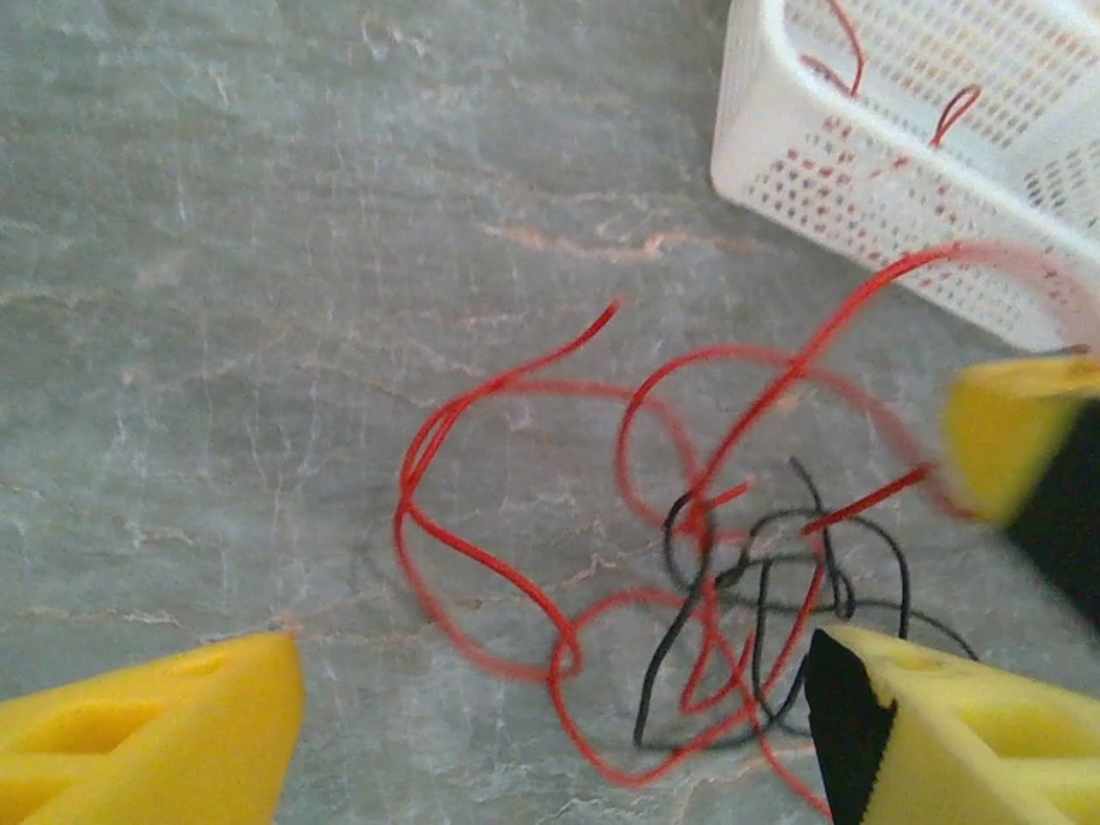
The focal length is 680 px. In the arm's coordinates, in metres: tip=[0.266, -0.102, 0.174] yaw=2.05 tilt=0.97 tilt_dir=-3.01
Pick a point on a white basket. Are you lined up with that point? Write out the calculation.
White basket: pixel (808, 155)
Going straight down, the gripper lands at: (344, 701)
Gap right in the picture: about 0.191 m
Gap up in the picture: about 0.258 m
Picture right, in the arm's axes = (cos(yaw), sin(yaw)) = (cos(2.05), sin(2.05)) = (-0.461, 0.887)
Picture up, in the arm's axes = (-sin(yaw), cos(yaw)) = (-0.887, -0.461)
Move = gap right * picture right + gap up * picture up = 0.191 * (-0.461, 0.887) + 0.258 * (-0.887, -0.461) = (-0.317, 0.050) m
Goal = tip + move = (0.266, -0.102) + (-0.317, 0.050) = (-0.051, -0.052) m
Length of the move = sqrt((-0.317)^2 + 0.050^2) = 0.321 m
Lined up (within 0.02 m)? 0.321 >= 0.02, so no
